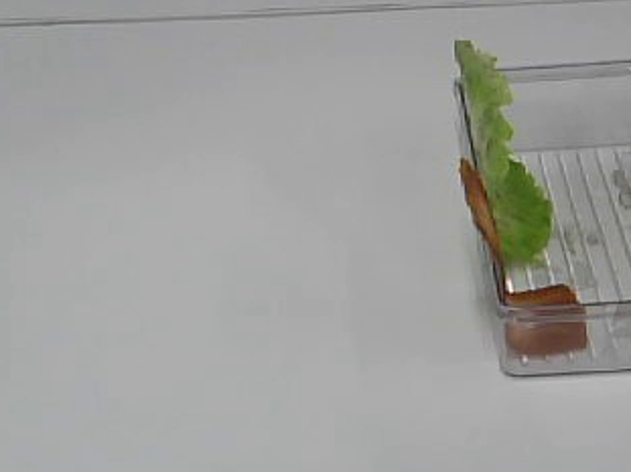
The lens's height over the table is 35.5 cm.
